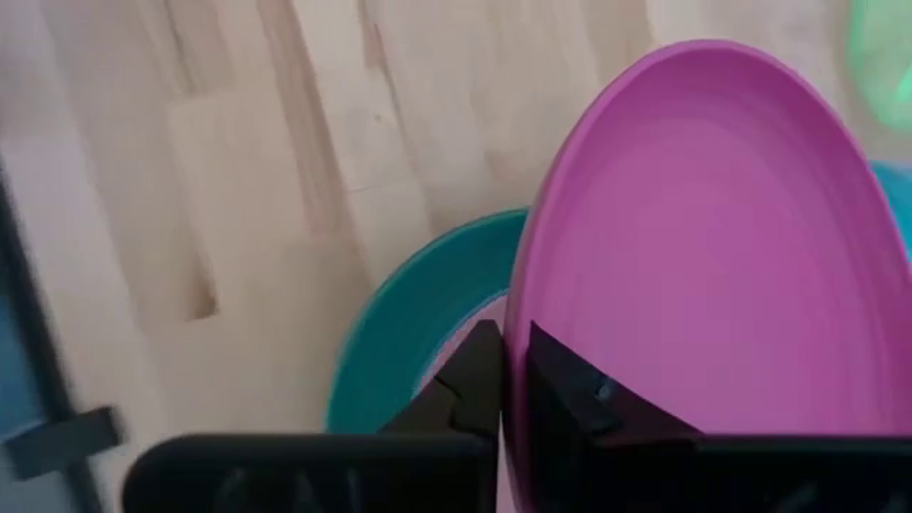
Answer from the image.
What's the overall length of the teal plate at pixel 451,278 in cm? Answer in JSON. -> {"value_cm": 14.9}
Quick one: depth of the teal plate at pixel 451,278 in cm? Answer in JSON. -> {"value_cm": 25.9}
